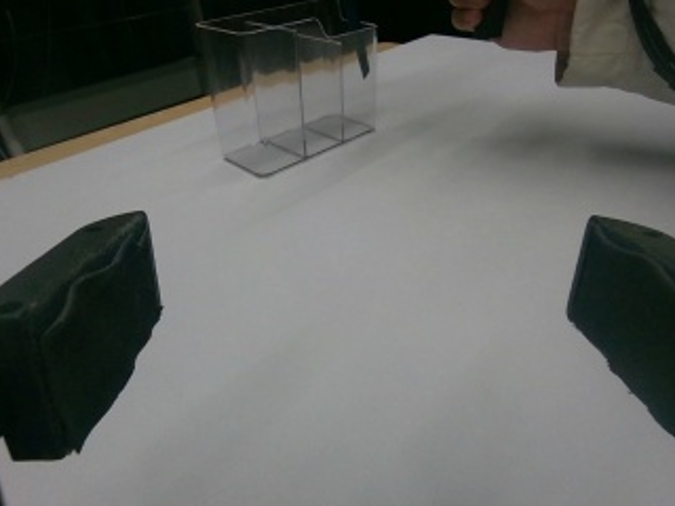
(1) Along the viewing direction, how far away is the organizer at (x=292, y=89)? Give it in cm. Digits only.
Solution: 32.7
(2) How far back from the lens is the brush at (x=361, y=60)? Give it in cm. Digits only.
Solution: 36.0
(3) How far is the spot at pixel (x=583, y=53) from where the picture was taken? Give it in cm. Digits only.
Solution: 32.0
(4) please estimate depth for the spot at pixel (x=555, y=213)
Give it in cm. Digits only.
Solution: 28.6
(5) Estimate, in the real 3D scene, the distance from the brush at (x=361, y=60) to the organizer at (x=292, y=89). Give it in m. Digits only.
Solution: 0.071
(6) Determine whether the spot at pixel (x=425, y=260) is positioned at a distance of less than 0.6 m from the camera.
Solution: yes
